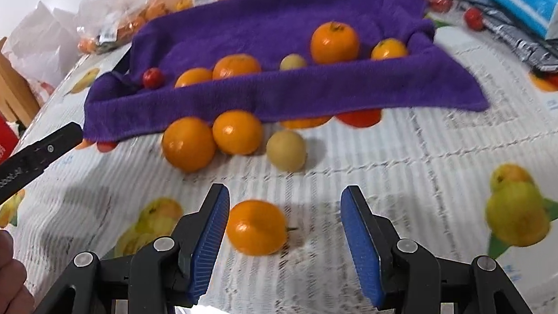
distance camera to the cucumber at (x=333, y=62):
not in view
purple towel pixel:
(x=279, y=15)
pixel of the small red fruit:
(x=152, y=77)
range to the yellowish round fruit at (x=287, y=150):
0.174 m
